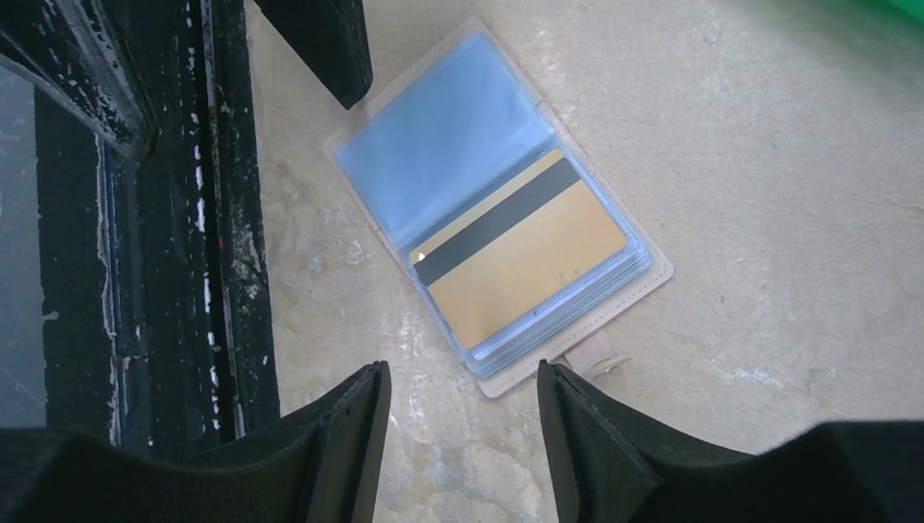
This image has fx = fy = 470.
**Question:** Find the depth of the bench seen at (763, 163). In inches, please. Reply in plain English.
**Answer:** From the viewpoint of this photo, the bench seen at (763, 163) is 8.2 inches away.

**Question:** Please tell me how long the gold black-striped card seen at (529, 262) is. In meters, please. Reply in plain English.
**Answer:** The longest measurement of the gold black-striped card seen at (529, 262) is around 0.086 meters.

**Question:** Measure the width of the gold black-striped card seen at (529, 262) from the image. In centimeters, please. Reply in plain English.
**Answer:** To fit around the gold black-striped card seen at (529, 262), the fingers should spread 5.3 centimeters.

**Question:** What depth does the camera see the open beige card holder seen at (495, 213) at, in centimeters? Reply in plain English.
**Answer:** The open beige card holder seen at (495, 213) has a depth from the camera of 21.7 centimeters.

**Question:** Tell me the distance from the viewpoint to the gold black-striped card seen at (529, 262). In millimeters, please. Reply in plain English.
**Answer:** The distance between the lens and the gold black-striped card seen at (529, 262) is 210 millimeters.

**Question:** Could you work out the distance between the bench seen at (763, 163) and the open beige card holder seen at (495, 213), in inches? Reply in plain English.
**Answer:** The direct distance between the bench seen at (763, 163) and the open beige card holder seen at (495, 213) works out to 4.8 inches.

